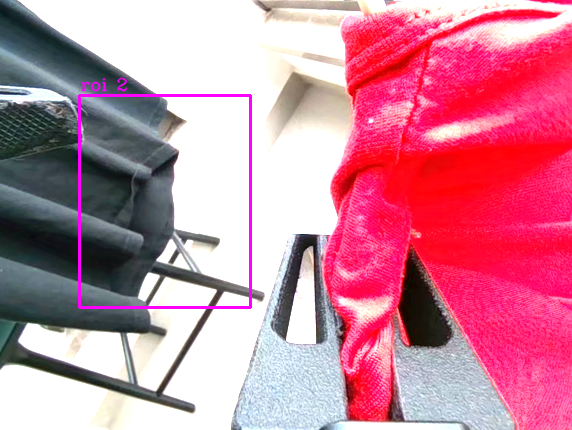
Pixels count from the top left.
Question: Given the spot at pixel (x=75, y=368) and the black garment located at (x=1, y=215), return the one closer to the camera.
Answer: the black garment located at (x=1, y=215)

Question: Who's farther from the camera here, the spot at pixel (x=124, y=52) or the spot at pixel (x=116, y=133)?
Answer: the spot at pixel (x=124, y=52)

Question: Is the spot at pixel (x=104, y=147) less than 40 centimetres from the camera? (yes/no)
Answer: no

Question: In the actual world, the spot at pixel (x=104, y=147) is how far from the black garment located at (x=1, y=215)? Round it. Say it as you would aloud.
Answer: eighteen centimetres

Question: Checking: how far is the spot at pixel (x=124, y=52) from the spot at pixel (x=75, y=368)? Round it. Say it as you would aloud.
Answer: eighty-six centimetres

